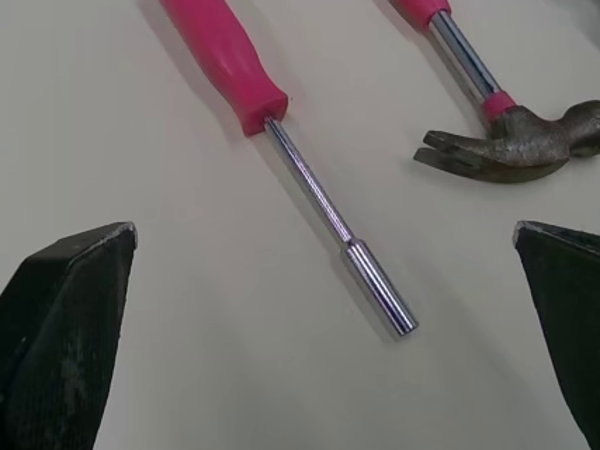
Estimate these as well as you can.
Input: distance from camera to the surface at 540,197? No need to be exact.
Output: Approx. 21 cm.
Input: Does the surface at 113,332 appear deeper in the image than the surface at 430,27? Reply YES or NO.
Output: NO.
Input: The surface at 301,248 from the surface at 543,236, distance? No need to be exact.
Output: Approx. 10 cm.
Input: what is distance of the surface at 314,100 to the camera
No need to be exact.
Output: Approx. 21 cm.
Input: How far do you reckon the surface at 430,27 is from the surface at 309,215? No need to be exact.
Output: Approx. 10 cm.
